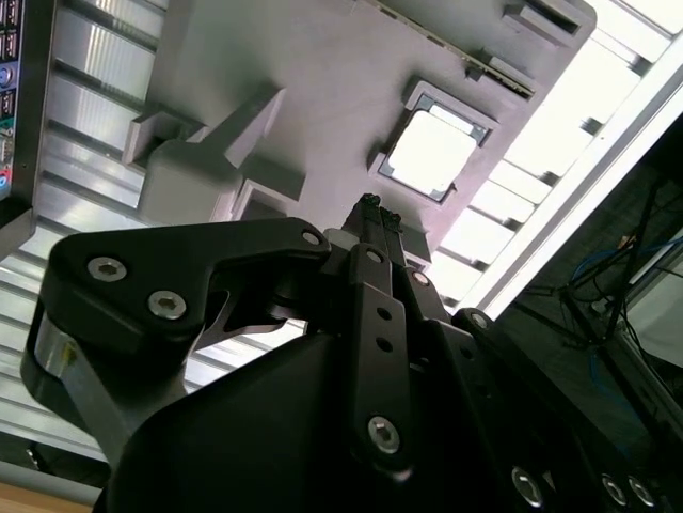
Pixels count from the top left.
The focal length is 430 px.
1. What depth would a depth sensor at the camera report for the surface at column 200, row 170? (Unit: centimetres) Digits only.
13.9
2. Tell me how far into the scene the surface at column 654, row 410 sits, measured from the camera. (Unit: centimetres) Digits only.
89.1
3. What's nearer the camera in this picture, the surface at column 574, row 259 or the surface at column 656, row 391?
surface at column 656, row 391
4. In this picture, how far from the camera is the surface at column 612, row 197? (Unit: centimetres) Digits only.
116.4
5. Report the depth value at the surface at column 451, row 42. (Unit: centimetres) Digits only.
23.9
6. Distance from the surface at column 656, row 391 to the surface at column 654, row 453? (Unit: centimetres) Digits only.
114.6
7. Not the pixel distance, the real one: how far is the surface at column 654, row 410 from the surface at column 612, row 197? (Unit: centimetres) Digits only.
56.9
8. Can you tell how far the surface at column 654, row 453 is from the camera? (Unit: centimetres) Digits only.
175.1
